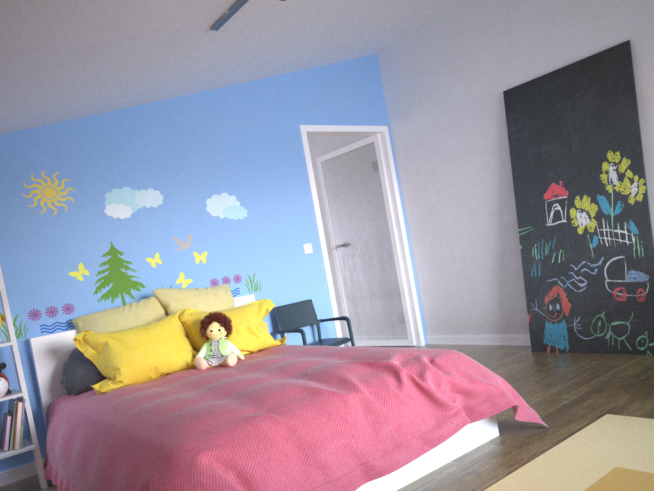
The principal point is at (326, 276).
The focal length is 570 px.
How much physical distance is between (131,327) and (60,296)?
53cm

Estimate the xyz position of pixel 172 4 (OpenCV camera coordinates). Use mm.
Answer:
(-669, -1181, 2454)

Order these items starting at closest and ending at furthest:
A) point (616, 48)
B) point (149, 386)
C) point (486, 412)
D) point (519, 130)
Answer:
point (486, 412), point (149, 386), point (616, 48), point (519, 130)

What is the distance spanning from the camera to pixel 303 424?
2055mm

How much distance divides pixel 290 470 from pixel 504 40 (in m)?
3.77

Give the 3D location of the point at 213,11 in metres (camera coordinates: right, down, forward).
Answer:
(-0.54, -1.27, 2.72)

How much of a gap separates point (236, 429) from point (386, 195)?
3.81 meters

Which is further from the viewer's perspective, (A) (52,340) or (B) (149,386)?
(A) (52,340)

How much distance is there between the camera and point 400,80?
17.2 ft

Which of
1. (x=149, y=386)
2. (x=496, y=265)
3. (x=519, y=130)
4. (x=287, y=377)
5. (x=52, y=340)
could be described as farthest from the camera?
(x=496, y=265)

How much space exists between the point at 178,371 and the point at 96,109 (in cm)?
179

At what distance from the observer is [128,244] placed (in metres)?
3.83

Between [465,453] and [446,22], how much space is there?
3.68 meters

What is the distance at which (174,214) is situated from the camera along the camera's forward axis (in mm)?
4051

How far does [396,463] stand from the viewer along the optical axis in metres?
2.14

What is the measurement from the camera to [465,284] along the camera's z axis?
16.4ft

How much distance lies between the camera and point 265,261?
14.7ft

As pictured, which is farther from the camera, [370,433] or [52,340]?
[52,340]

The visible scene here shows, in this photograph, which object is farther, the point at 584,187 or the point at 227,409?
the point at 584,187

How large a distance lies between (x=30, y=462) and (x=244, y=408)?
6.51 ft

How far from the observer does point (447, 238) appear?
5086 mm

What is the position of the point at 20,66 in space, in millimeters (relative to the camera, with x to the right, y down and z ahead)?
(-1361, -932, 2513)

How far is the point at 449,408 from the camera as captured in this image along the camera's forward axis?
2.35 meters
